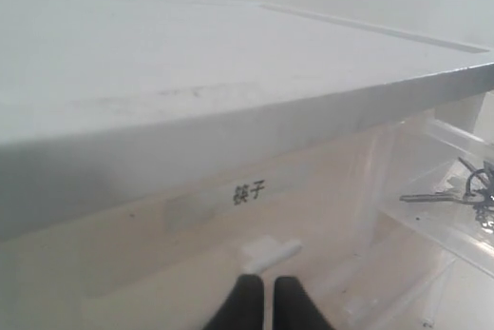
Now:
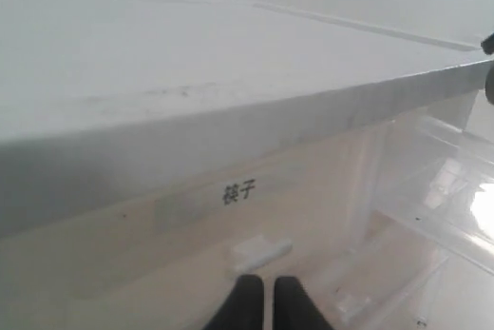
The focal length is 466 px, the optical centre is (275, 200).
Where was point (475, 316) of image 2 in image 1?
[478, 319]
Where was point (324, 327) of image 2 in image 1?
on the gripper
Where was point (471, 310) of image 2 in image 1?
[474, 314]
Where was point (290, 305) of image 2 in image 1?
on the gripper
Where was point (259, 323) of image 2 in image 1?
on the gripper
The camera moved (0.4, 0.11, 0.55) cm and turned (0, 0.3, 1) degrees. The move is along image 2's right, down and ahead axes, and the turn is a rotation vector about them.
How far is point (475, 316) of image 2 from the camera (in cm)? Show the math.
In image 1: (478, 319)
Lens distortion: small
With the camera's turn undone = (478, 319) rotated by (0, -0.3, -1) degrees = (477, 315)
Shift in x = 477 - 475 = 2 px, too small to triangulate
Estimated depth: about 43.9 cm
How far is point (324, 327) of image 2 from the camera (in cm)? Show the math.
In image 1: it moves with the camera, so can't triangulate
Estimated depth: about 8.8 cm
